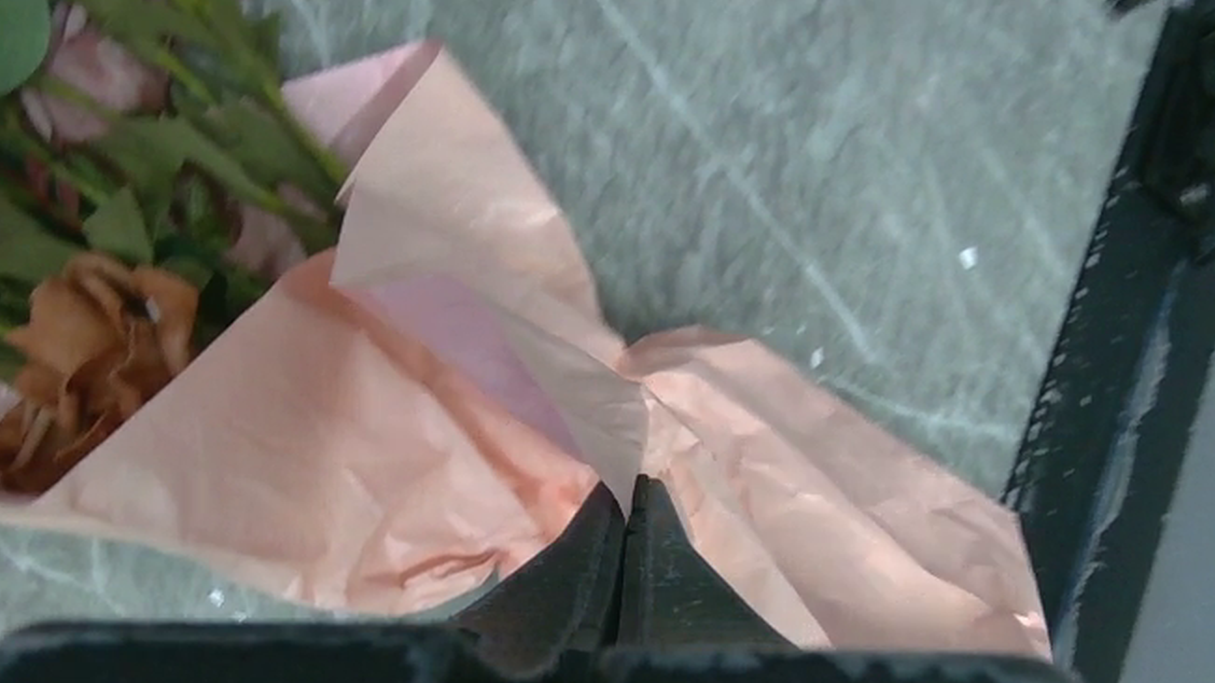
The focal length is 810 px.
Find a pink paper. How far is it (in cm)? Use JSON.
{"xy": [372, 450], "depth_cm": 25.0}
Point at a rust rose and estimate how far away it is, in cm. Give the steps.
Pixel: (103, 338)
Edges: (31, 313), (128, 419)
Size in the image = √((128 − 31)² + (419 − 313)²) = 144 px
Physical size ≈ 3.4 cm
Depth = focal length × physical size ÷ size in the image = 810 × 3.4 ÷ 144 = 19.1 cm
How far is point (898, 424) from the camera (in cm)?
39.7
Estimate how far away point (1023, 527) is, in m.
0.427
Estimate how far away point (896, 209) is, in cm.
39.7
